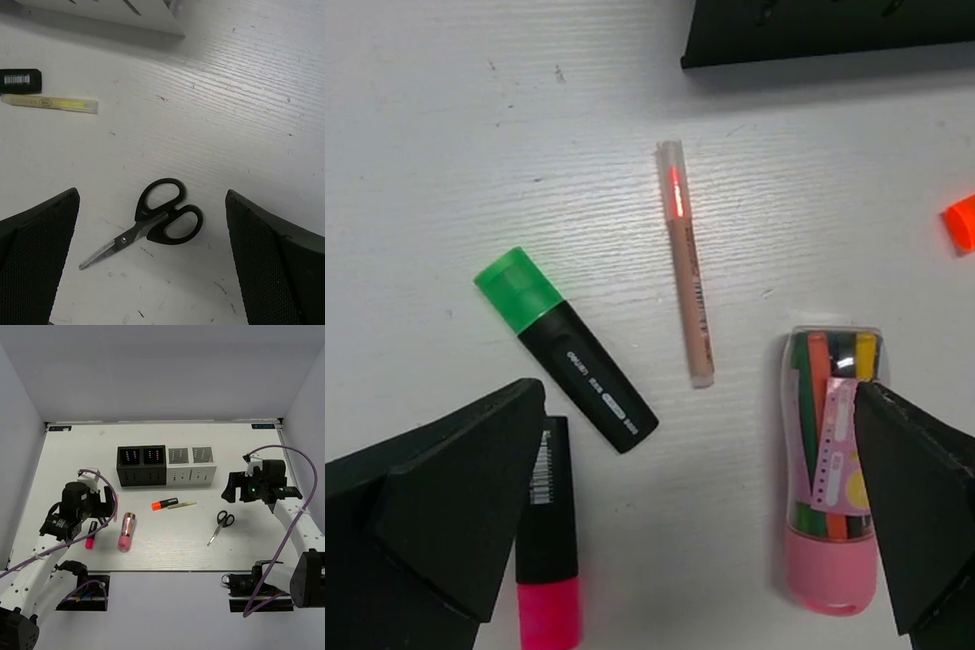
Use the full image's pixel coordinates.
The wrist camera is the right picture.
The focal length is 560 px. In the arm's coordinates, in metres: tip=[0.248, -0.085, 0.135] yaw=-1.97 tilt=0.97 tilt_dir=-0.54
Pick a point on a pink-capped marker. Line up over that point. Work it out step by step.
Pink-capped marker: pixel (546, 542)
Where the gripper would land: (656, 381)
Gap right in the picture ≈ -0.049 m
Gap up in the picture ≈ -0.071 m
Picture right, in the arm's axes = (cos(yaw), sin(yaw)) = (cos(-1.97), sin(-1.97)) = (-0.389, -0.921)
Picture up, in the arm's axes = (-sin(yaw), cos(yaw)) = (0.921, -0.389)
Move = gap right * picture right + gap up * picture up = -0.049 * (-0.389, -0.921) + (-0.071) * (0.921, -0.389) = (-0.046, 0.073) m
Target = tip + move = (0.248, -0.085) + (-0.046, 0.073) = (0.202, -0.012) m
Length of the move = sqrt((-0.046)^2 + 0.073^2) = 0.086 m
Lined up already (within 0.02 m)? 0.086 >= 0.02, so no
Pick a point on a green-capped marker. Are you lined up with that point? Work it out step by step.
Green-capped marker: pixel (563, 349)
Where the gripper would land: (656, 381)
Gap right in the picture ≈ -0.043 m
Gap up in the picture ≈ 0.014 m
Picture right, in the arm's axes = (cos(yaw), sin(yaw)) = (cos(-1.97), sin(-1.97)) = (-0.389, -0.921)
Picture up, in the arm's axes = (-sin(yaw), cos(yaw)) = (0.921, -0.389)
Move = gap right * picture right + gap up * picture up = -0.043 * (-0.389, -0.921) + 0.014 * (0.921, -0.389) = (0.030, 0.034) m
Target = tip + move = (0.248, -0.085) + (0.030, 0.034) = (0.278, -0.051) m
Length of the move = sqrt(0.030^2 + 0.034^2) = 0.045 m
Lined up (within 0.02 m)? 0.045 >= 0.02, so no
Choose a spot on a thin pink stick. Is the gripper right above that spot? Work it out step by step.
Thin pink stick: pixel (686, 265)
Where the gripper would land: (656, 381)
Gap right in the picture ≈ 0.013 m
Gap up in the picture ≈ 0.055 m
Picture right, in the arm's axes = (cos(yaw), sin(yaw)) = (cos(-1.97), sin(-1.97)) = (-0.389, -0.921)
Picture up, in the arm's axes = (-sin(yaw), cos(yaw)) = (0.921, -0.389)
Move = gap right * picture right + gap up * picture up = 0.013 * (-0.389, -0.921) + 0.055 * (0.921, -0.389) = (0.046, -0.033) m
Target = tip + move = (0.248, -0.085) + (0.046, -0.033) = (0.294, -0.118) m
Length of the move = sqrt(0.046^2 + (-0.033)^2) = 0.057 m
Lined up (within 0.02 m)? 0.057 >= 0.02, so no
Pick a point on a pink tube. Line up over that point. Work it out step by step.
Pink tube: pixel (834, 470)
Where the gripper would land: (656, 381)
Gap right in the picture ≈ 0.075 m
Gap up in the picture ≈ -0.038 m
Picture right, in the arm's axes = (cos(yaw), sin(yaw)) = (cos(-1.97), sin(-1.97)) = (-0.389, -0.921)
Picture up, in the arm's axes = (-sin(yaw), cos(yaw)) = (0.921, -0.389)
Move = gap right * picture right + gap up * picture up = 0.075 * (-0.389, -0.921) + (-0.038) * (0.921, -0.389) = (-0.064, -0.054) m
Target = tip + move = (0.248, -0.085) + (-0.064, -0.054) = (0.184, -0.139) m
Length of the move = sqrt((-0.064)^2 + (-0.054)^2) = 0.084 m
Lined up already (within 0.02 m)? 0.084 >= 0.02, so no
